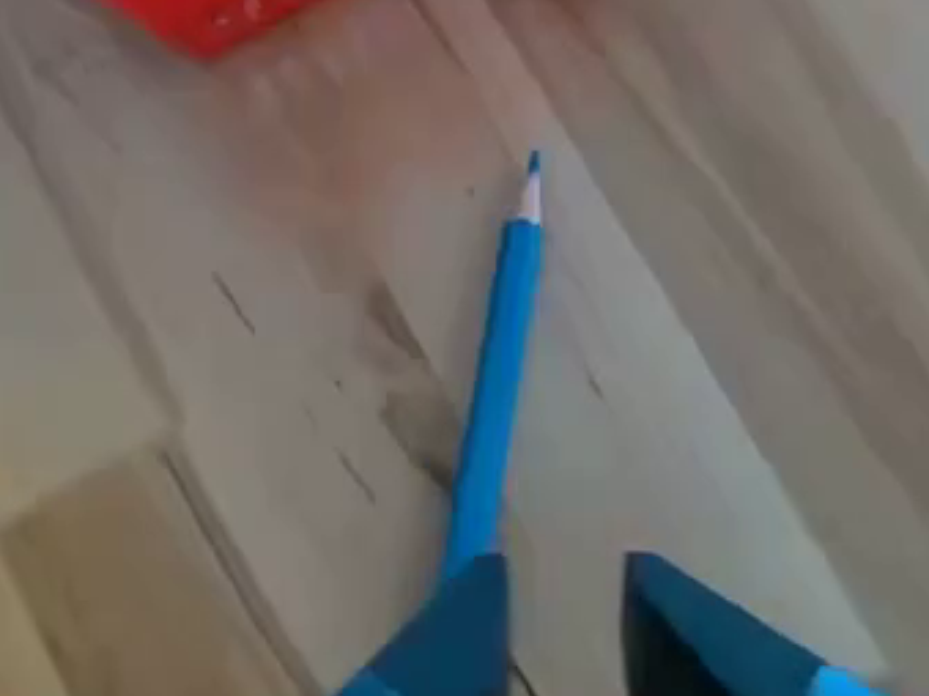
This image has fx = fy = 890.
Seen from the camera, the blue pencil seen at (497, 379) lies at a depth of 16.0 cm.
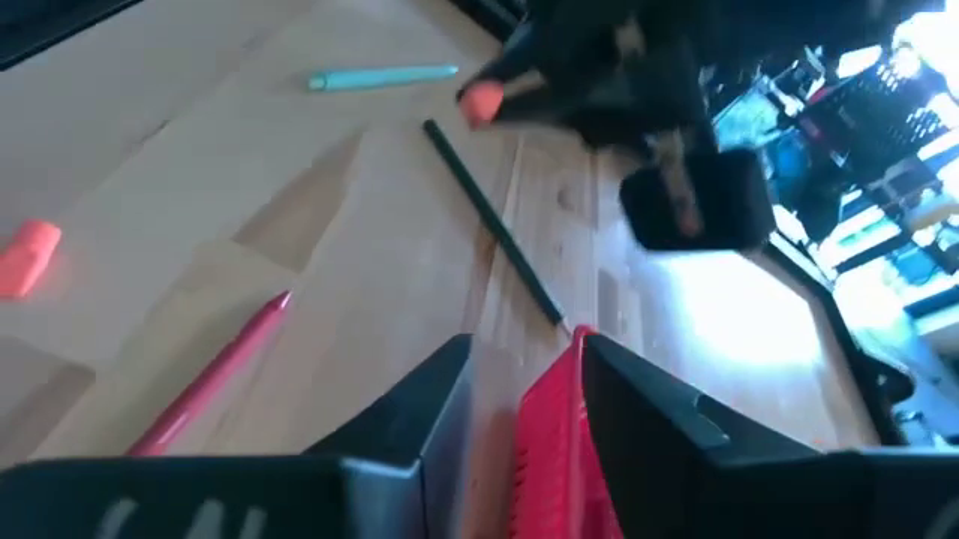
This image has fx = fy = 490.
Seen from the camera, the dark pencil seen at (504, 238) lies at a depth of 31.2 cm.
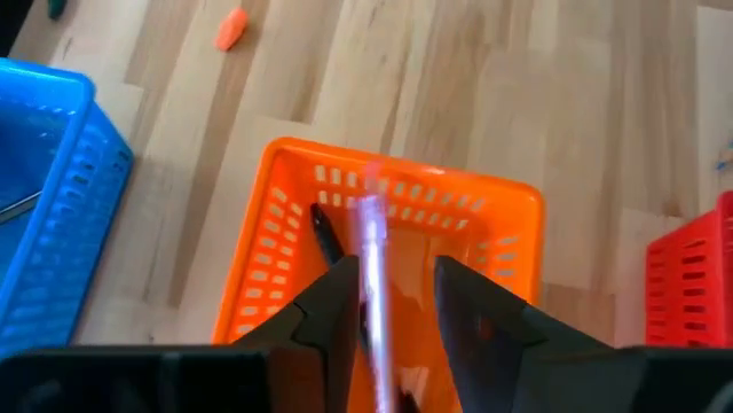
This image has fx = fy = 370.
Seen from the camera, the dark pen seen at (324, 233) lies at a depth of 18.3 cm.
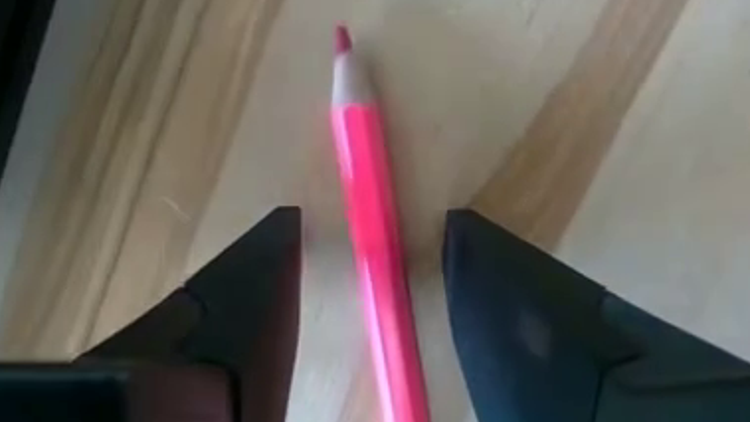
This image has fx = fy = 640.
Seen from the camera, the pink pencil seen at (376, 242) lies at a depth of 9.8 cm.
